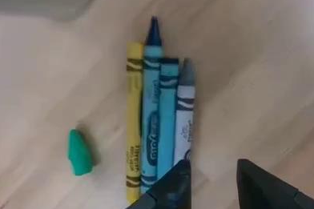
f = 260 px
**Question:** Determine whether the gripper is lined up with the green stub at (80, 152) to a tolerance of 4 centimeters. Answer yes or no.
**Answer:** No

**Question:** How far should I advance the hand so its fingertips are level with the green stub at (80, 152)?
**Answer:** 24 millimeters

